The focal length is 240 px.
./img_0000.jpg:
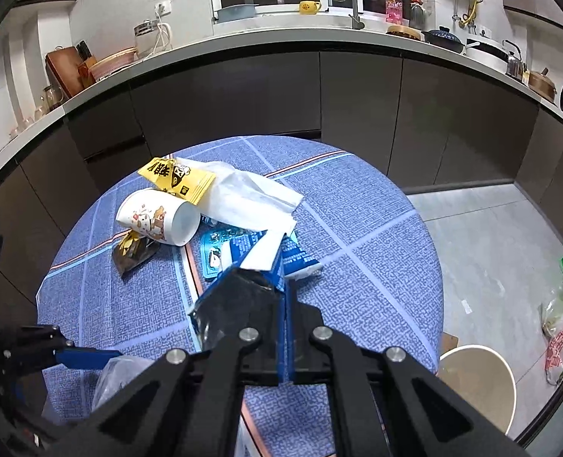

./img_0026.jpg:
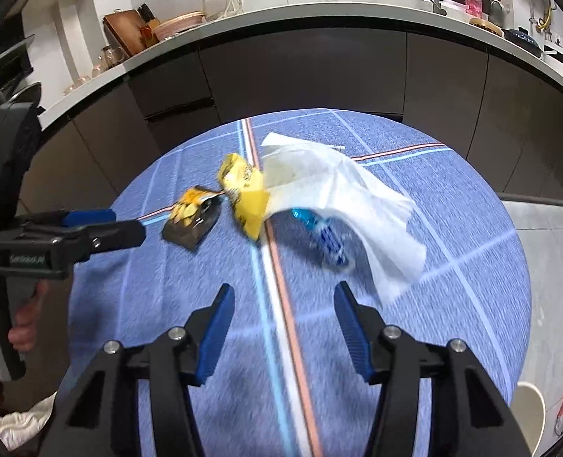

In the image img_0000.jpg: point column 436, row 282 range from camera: 189 mm
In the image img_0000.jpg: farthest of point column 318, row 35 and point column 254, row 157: point column 318, row 35
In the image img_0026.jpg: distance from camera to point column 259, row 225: 204 mm
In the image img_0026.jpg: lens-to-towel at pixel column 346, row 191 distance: 166 mm
